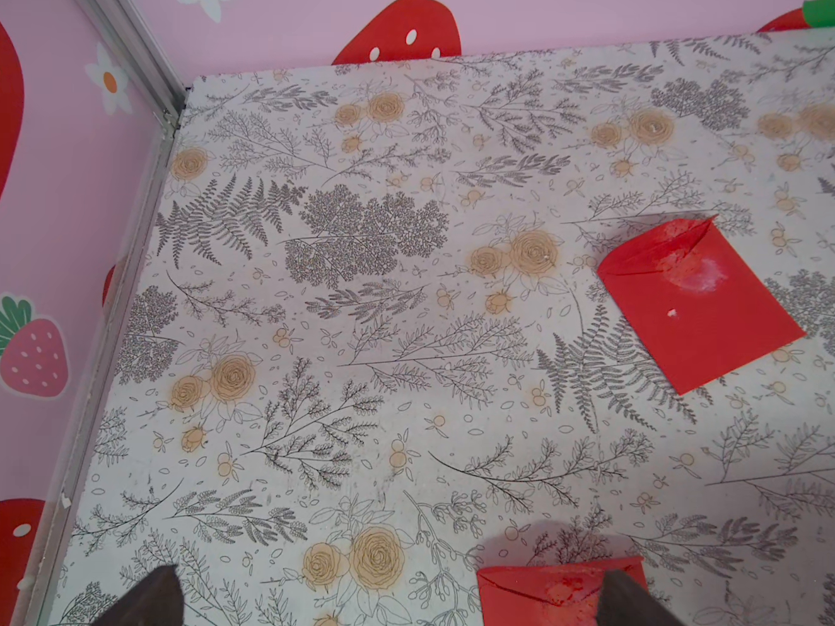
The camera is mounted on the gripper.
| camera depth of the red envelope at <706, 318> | 316 mm |
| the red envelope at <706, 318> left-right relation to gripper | right |
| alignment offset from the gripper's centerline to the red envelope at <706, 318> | right: 230 mm, down: 39 mm |
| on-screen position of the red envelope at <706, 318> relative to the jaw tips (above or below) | above |
